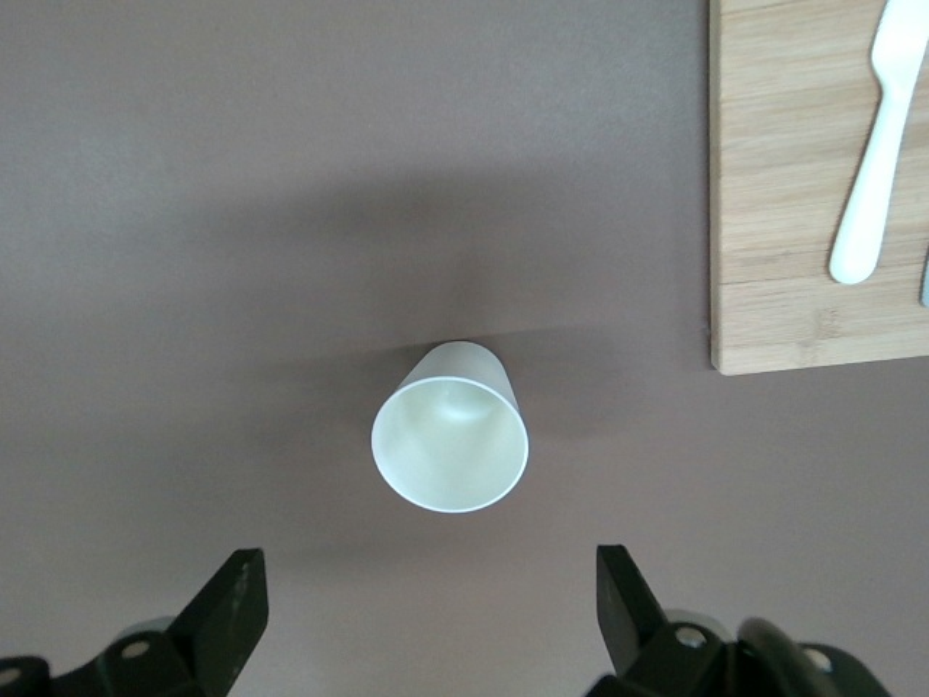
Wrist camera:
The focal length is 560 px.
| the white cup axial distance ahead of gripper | 16.7cm |
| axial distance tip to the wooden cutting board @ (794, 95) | 12.7cm |
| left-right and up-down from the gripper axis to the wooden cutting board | 17.2cm to the right; 17.1cm up |
